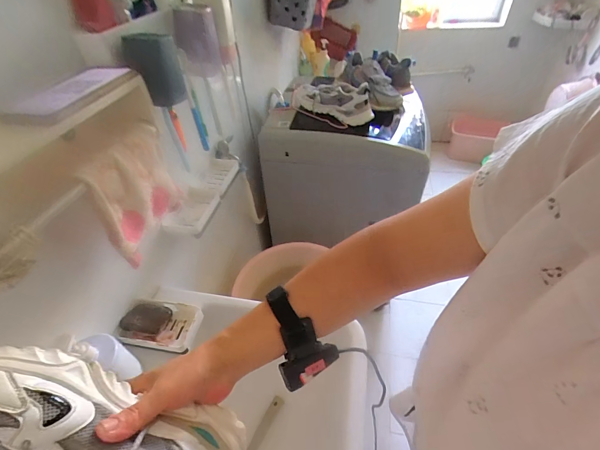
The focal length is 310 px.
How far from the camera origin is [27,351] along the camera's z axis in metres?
0.256

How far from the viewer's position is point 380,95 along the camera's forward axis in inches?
36.20

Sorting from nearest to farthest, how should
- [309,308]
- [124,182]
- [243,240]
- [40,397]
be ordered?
1. [40,397]
2. [309,308]
3. [124,182]
4. [243,240]

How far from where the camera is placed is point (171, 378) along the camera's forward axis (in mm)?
300

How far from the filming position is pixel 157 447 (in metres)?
0.273

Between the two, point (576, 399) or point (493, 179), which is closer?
point (576, 399)

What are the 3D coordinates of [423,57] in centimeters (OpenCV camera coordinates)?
(39.2, -53.2, 97.1)

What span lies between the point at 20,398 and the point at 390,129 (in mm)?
1045

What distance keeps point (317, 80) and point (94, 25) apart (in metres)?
0.605

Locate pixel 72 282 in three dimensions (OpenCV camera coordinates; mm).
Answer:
(-445, 112, 599)

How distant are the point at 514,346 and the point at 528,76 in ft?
4.348

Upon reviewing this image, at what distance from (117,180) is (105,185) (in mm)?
20

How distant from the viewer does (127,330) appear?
56.5 centimetres

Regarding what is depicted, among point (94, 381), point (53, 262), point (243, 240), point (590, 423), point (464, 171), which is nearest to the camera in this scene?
point (590, 423)

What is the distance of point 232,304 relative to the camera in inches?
25.10

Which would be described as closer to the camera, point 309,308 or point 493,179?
point 493,179

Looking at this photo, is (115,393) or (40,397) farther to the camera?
(115,393)

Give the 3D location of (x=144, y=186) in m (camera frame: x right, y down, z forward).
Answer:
(-0.236, -0.059, 0.464)

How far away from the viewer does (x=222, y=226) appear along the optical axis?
1.154 meters

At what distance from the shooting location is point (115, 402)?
28.4cm

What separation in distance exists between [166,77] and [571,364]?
1.995ft

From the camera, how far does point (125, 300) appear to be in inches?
26.16

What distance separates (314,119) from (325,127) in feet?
0.146
